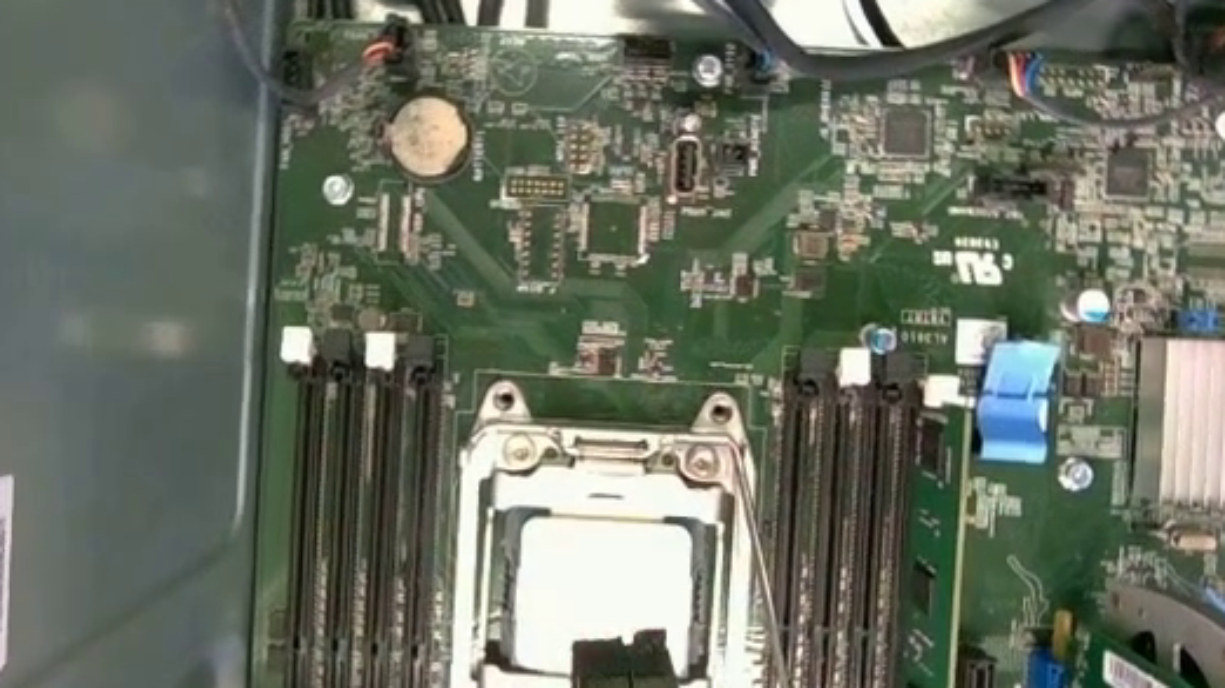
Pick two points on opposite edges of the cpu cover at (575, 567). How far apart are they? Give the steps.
True size ≈ 7.8 cm
Edges: (455, 568), (760, 566)
Size in the image = √((760 - 455)² + (568 - 566)²) = 305 px
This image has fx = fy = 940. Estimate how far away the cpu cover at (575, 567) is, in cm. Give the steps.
Depth = focal length × true size / size in the image = 940 × 7.8 / 305 = 24.0 cm
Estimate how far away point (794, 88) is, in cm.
24.0
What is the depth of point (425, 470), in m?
0.238
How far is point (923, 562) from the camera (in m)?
0.223
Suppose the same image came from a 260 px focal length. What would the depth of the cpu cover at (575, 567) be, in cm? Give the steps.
Depth = focal length × true size / size in the image = 260 × 7.8 / 305 = 6.6 cm
